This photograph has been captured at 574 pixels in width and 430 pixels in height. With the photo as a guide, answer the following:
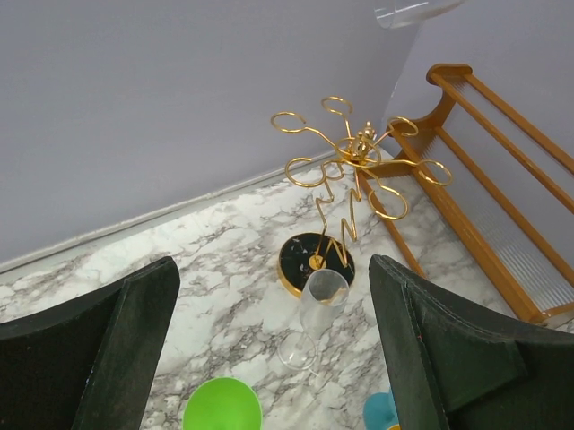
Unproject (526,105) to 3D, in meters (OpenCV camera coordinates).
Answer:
(0.497, -0.241, 0.733)

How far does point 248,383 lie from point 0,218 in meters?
0.47

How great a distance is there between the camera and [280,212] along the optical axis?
31.14 inches

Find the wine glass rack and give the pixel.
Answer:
(356, 148)

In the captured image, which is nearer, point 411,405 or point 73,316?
point 73,316

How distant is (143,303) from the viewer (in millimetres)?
113

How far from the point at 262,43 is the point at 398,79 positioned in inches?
18.95

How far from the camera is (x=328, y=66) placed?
75.4cm

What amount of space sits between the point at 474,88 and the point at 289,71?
1.269 feet

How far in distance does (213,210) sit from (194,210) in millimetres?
40

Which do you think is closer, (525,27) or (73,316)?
(73,316)

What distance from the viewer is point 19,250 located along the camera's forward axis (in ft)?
2.00

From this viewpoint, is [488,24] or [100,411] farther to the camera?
[488,24]

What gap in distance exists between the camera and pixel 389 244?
30.83 inches

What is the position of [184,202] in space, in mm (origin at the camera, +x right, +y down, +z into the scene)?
(-231, -39, 767)

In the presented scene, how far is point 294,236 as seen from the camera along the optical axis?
2.384 feet

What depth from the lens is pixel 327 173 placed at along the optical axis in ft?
2.99

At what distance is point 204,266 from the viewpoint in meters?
0.67
